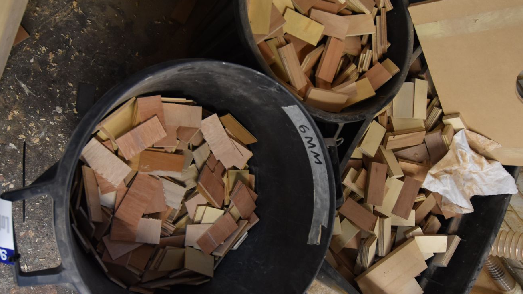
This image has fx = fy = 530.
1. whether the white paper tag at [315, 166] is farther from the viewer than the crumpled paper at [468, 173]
no
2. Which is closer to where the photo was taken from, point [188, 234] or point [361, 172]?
point [188, 234]
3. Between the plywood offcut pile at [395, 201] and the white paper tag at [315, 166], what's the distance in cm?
31.2
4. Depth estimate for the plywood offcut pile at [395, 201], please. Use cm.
105.7
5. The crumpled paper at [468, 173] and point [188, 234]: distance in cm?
57.1
